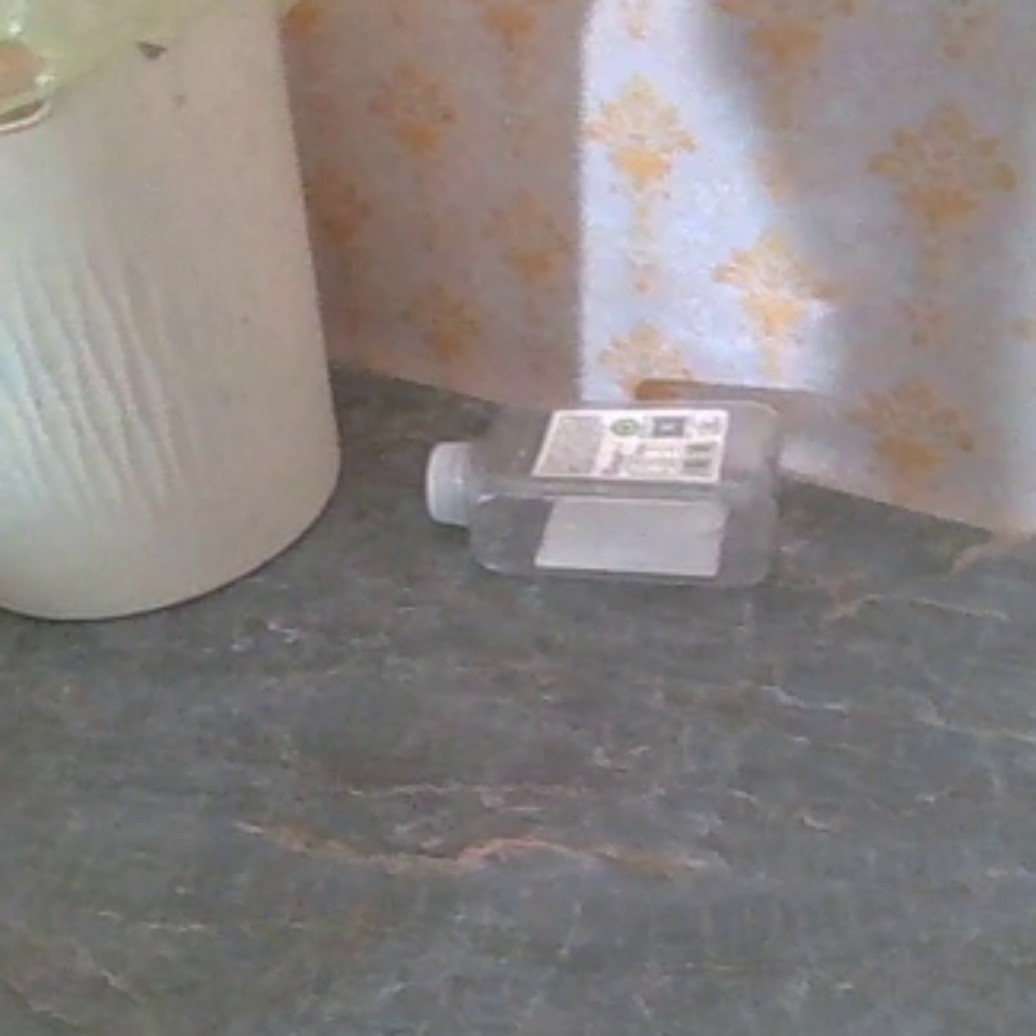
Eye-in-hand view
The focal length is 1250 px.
Q: Given that the bottle at (630, 494) won't move, must the bin at (11, 163) go left or right to reach it?
(a) right (b) left
A: (a) right
Q: Relative to where the bottle at (630, 494) is in the frame, is the bin at (11, 163) up or down?
(a) up (b) down
A: (a) up
